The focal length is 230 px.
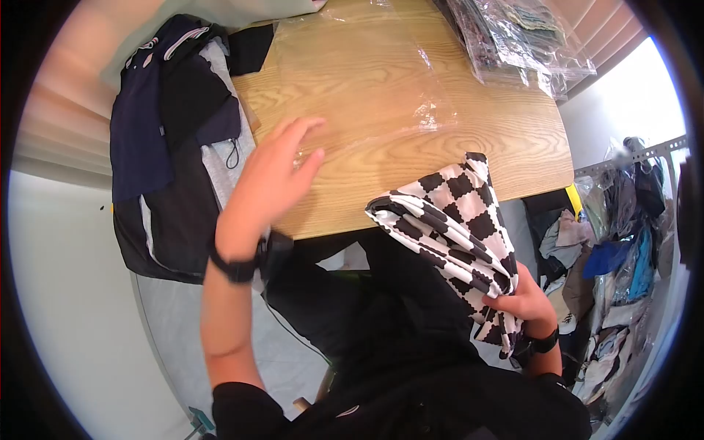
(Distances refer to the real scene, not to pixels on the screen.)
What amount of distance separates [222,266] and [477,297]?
32.3 cm

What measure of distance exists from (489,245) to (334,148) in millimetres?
277

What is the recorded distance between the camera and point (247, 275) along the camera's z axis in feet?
0.71

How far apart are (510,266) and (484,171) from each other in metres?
0.14

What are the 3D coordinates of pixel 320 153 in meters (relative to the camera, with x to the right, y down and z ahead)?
(-0.041, -0.070, 0.261)

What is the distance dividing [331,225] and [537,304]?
0.34 meters

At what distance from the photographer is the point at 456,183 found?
0.30 m

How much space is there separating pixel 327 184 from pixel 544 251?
1.13m

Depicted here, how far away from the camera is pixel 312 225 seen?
13.73 inches

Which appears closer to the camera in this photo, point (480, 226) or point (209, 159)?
point (480, 226)

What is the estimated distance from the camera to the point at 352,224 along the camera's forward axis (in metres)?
0.35

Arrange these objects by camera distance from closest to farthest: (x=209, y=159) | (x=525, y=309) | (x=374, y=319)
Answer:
(x=525, y=309)
(x=209, y=159)
(x=374, y=319)

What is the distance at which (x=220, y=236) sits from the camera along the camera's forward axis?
19.9cm

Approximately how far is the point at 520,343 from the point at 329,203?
0.39 metres

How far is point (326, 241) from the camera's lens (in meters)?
0.52

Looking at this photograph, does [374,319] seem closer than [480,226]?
No

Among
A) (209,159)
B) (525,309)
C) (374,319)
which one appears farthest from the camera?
(374,319)

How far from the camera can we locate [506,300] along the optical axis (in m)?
0.23

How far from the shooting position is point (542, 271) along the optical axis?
0.86 m

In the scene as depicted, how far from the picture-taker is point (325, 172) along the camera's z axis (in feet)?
1.17

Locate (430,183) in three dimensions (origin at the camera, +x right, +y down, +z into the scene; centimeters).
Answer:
(11.1, -4.2, 31.6)

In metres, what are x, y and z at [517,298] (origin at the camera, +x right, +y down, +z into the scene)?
(0.214, 0.114, 0.223)
